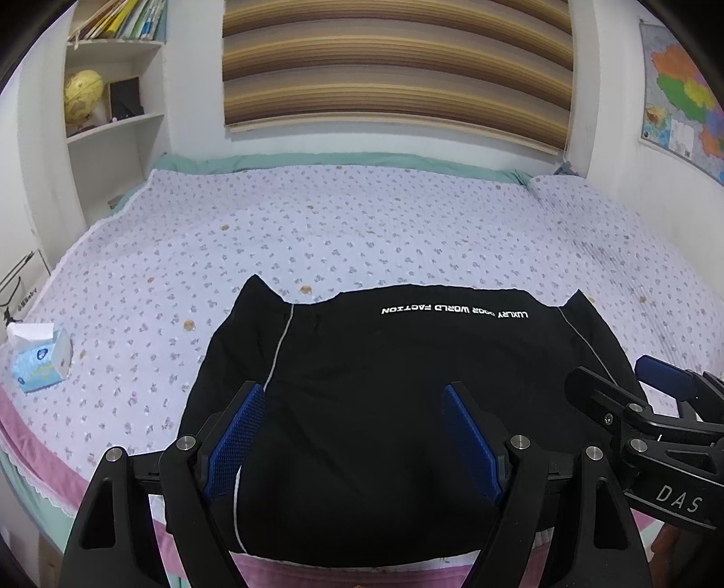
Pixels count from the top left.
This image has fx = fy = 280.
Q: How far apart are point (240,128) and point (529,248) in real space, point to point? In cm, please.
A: 104.9cm
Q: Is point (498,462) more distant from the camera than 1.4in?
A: yes
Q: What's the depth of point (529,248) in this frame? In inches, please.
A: 22.9in
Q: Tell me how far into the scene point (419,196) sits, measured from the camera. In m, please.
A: 0.775m
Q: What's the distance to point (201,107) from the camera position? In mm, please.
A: 766mm
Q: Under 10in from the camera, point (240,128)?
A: no
